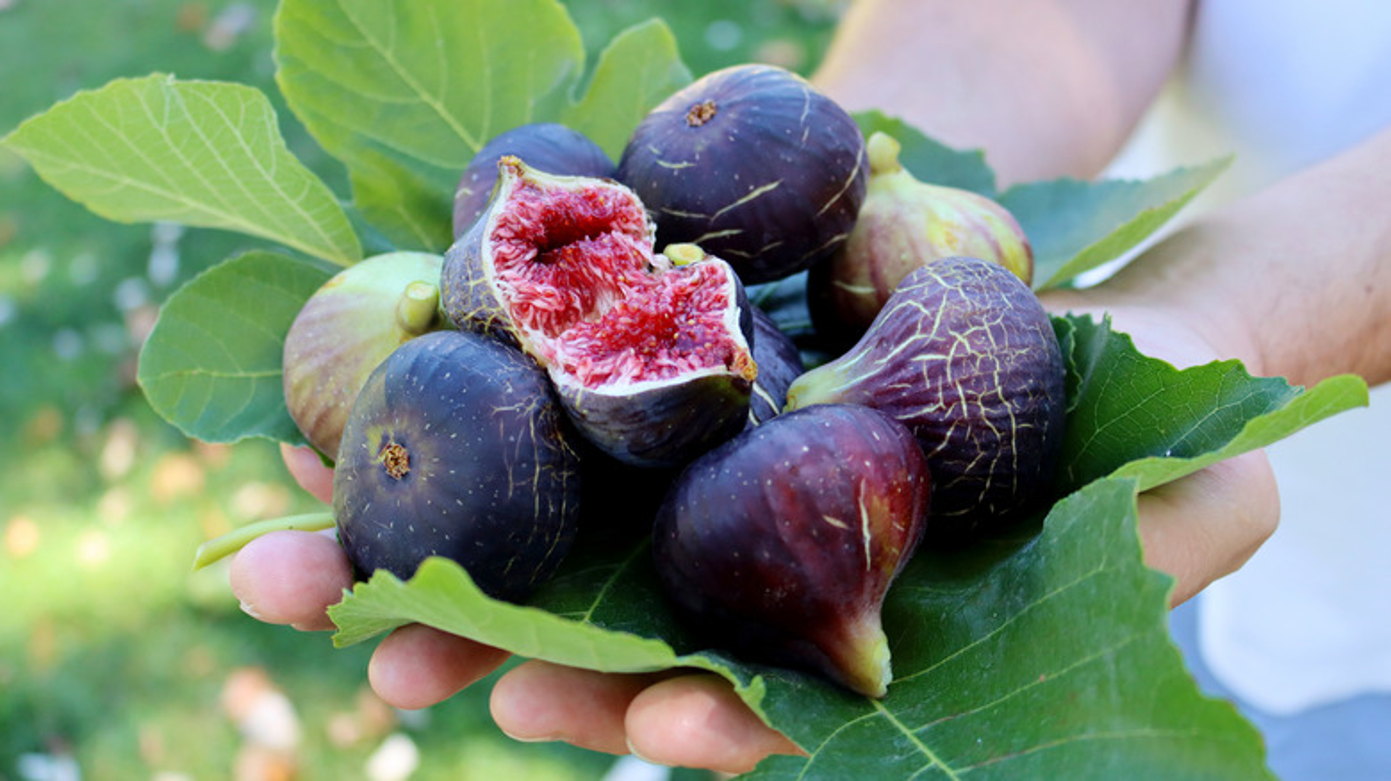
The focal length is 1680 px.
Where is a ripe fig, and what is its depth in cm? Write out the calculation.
Location: (607, 314)
Edge pixels: (489, 207), (739, 428)
Size in pixels = √((739 - 489)² + (428 - 207)²) = 334 px
Physical size ≈ 6.5 cm
Depth = focal length × physical size / size in pixels = 1680 × 6.5 / 334 = 32.7 cm
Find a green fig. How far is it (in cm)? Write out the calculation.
Location: (908, 241)
Edge pixels: (808, 286), (995, 202)
Size in pixels = √((995 - 808)² + (286 - 202)²) = 205 px
Physical size ≈ 4.5 cm
Depth = focal length × physical size / size in pixels = 1680 × 4.5 / 205 = 36.9 cm
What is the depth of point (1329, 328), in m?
0.443
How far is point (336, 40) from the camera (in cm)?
39.7
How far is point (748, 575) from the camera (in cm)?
29.7
